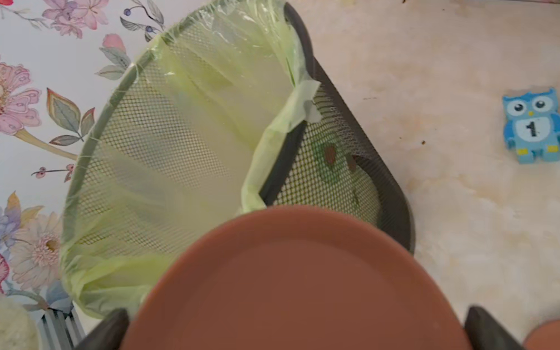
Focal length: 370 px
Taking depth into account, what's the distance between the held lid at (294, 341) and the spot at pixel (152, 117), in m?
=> 0.297 m
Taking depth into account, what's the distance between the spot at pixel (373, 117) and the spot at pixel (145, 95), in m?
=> 0.293 m
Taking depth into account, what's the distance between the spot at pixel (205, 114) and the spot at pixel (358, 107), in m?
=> 0.238 m
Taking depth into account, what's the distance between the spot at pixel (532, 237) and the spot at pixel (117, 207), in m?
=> 0.373 m
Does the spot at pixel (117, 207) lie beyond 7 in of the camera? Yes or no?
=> yes
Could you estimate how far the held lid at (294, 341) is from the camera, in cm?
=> 8.8 cm
